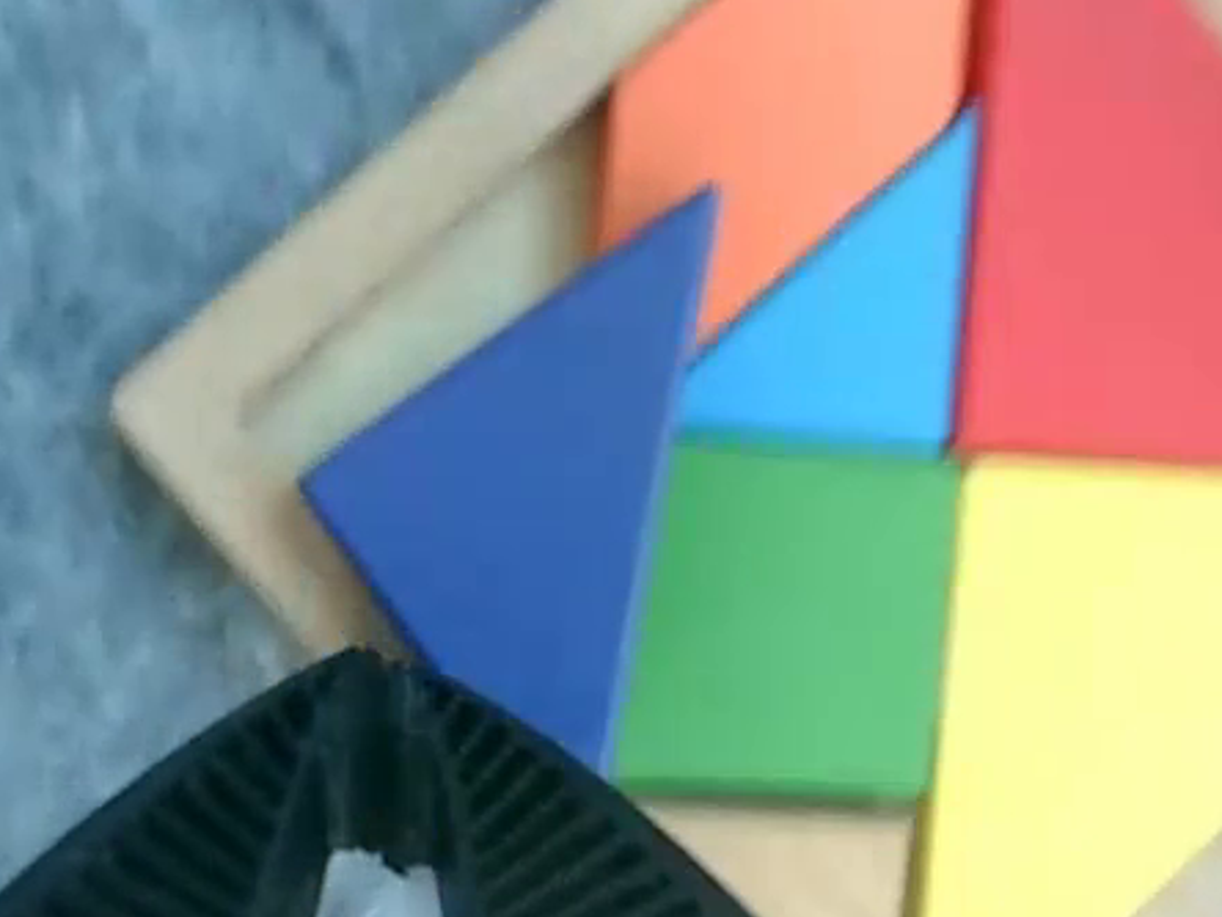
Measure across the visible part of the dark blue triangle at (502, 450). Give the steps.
True size ≈ 2.8 cm
Edge pixels: (374, 424), (660, 482)
Size in pixels = √((660 - 374)² + (482 - 424)²) = 292 px
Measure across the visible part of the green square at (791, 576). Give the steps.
True size ≈ 3.5 cm
Edge pixels: (770, 793), (803, 453)
Size in pixels = √((803 - 770)² + (793 - 453)²) = 342 px
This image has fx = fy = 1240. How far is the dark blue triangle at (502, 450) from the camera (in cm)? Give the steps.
Distance from the camera = focal length · true size / size in pixels = 1240 · 2.8 / 292 = 11.9 cm
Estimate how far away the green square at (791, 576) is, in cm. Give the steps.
Distance from the camera = focal length · true size / size in pixels = 1240 · 3.5 / 342 = 12.7 cm
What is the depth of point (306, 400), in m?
0.13
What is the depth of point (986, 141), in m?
0.13
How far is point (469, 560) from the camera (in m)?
0.12
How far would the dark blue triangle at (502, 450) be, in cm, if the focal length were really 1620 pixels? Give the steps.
Distance from the camera = focal length · true size / size in pixels = 1620 · 2.8 / 292 = 15.5 cm
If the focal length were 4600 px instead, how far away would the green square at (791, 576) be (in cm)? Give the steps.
Distance from the camera = focal length · true size / size in pixels = 4600 · 3.5 / 342 = 47.1 cm
